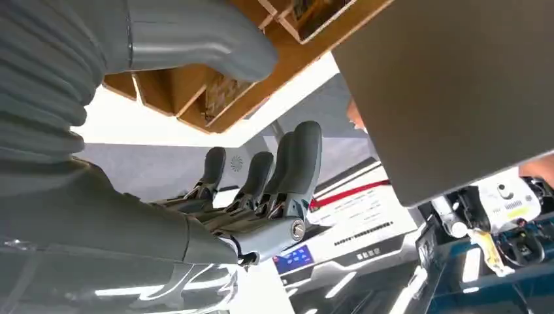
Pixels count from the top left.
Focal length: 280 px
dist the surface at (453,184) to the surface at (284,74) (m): 0.138
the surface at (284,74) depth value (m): 0.185
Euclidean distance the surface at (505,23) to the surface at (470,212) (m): 1.794
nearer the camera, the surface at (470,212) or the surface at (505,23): surface at (505,23)
